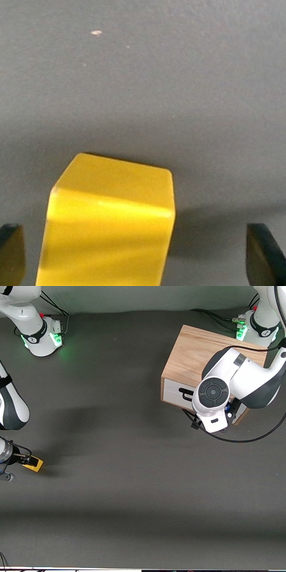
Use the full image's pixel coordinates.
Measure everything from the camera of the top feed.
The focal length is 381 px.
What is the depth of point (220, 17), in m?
0.181
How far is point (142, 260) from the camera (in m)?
0.142
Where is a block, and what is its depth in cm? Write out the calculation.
Position in the image: (108, 234)
Edge pixels: (45, 224), (169, 246)
Apparent size = √((169 - 45)² + (246 - 224)²) = 126 px
Actual size ≈ 4.7 cm
Depth = focal length · actual size / apparent size = 381 · 4.7 / 126 = 14.2 cm
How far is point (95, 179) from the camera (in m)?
0.156
